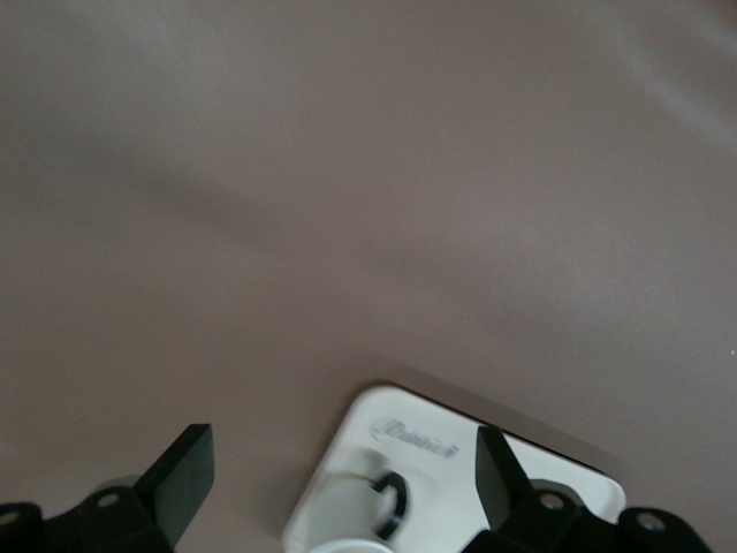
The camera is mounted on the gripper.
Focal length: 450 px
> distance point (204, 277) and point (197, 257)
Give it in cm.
1.8
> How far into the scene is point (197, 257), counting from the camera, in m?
0.381
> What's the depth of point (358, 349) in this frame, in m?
0.410
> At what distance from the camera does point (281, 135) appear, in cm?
36.2
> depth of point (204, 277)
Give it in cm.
38.5
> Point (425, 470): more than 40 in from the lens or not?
no
